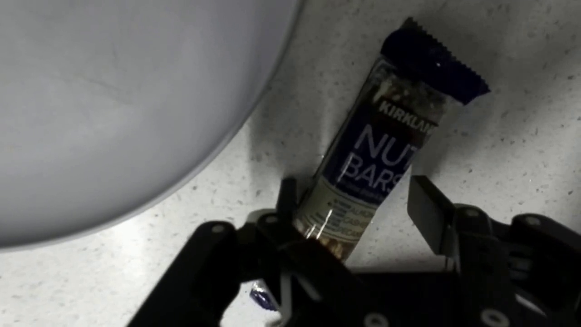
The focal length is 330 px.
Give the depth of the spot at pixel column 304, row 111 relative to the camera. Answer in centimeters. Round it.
Judging by eye, the spot at pixel column 304, row 111 is 15cm from the camera.

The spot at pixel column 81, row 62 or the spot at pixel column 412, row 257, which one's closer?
When the spot at pixel column 412, row 257 and the spot at pixel column 81, row 62 are compared by distance to the camera, the closer is the spot at pixel column 81, row 62.

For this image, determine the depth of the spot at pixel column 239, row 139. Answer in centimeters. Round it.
The distance from the camera to the spot at pixel column 239, row 139 is 15cm.

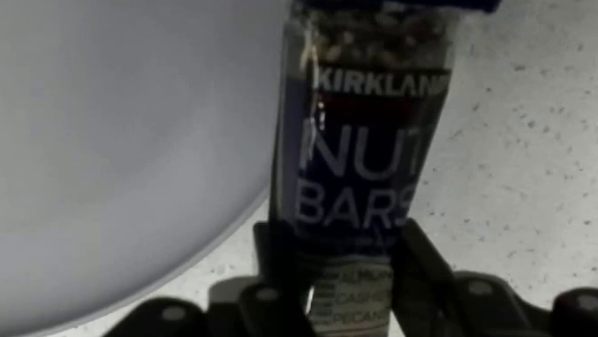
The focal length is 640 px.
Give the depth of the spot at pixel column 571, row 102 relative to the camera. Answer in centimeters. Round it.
Judging by eye, the spot at pixel column 571, row 102 is 26cm from the camera.

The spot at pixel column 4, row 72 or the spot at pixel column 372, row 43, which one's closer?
When the spot at pixel column 372, row 43 and the spot at pixel column 4, row 72 are compared by distance to the camera, the closer is the spot at pixel column 372, row 43.

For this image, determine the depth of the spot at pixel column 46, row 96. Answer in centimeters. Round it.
The distance from the camera to the spot at pixel column 46, row 96 is 19cm.

